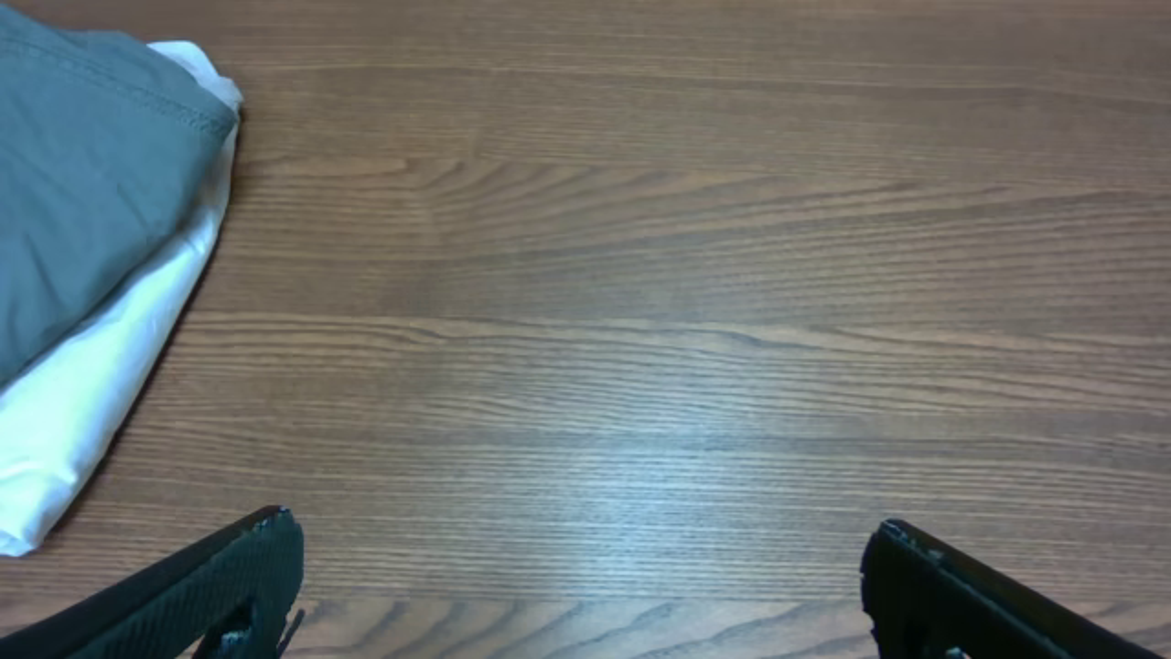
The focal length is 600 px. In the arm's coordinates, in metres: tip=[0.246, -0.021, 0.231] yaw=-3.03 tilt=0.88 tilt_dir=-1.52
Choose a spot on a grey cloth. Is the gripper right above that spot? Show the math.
Grey cloth: pixel (116, 129)
Going straight down, the gripper lands at: (551, 580)
Gap right in the image ≈ -0.241 m
Gap up in the image ≈ 0.216 m
Image right, in the arm's axes = (cos(yaw), sin(yaw)) = (cos(-3.03), sin(-3.03)) = (-0.994, -0.111)
Image up, in the arm's axes = (-sin(yaw), cos(yaw)) = (0.111, -0.994)
Move = gap right × image right + gap up × image up = -0.241 × (-0.994, -0.111) + 0.216 × (0.111, -0.994) = (0.264, -0.188) m
New position = tip + move = (0.246, -0.021) + (0.264, -0.188) = (0.510, -0.209) m
Length of the move = √(0.264² + (-0.188)²) = 0.324 m
Lined up (within 0.02 m)? 0.324 ≥ 0.02, so no
